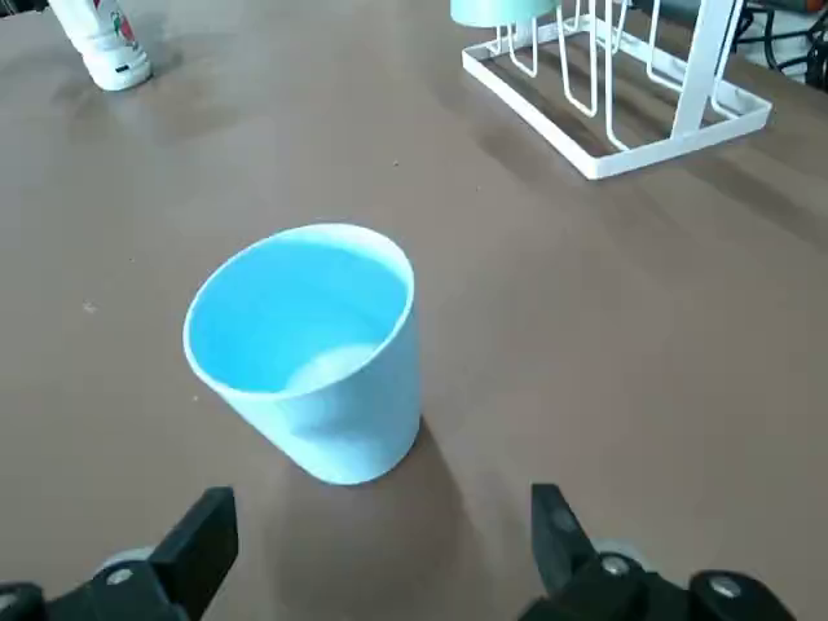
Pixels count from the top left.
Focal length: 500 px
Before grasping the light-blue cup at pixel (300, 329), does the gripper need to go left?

Yes

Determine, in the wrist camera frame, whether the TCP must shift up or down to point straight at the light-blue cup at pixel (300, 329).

Up

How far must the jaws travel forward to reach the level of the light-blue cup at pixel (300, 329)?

0.062 m

